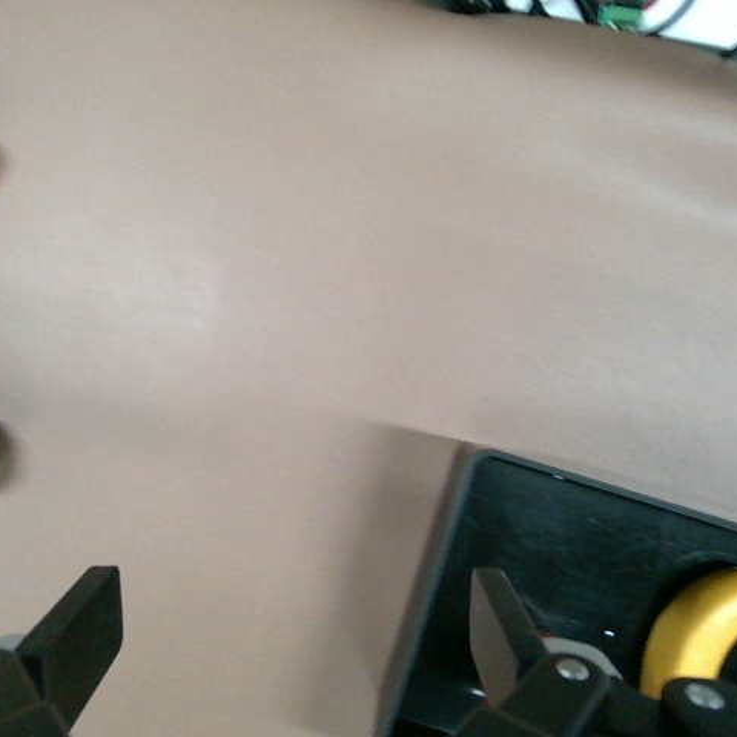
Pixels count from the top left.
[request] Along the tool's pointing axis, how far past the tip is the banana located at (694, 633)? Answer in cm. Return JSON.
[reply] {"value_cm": 23.4}
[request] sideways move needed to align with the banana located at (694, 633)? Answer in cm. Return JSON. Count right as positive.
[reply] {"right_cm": 26.0}
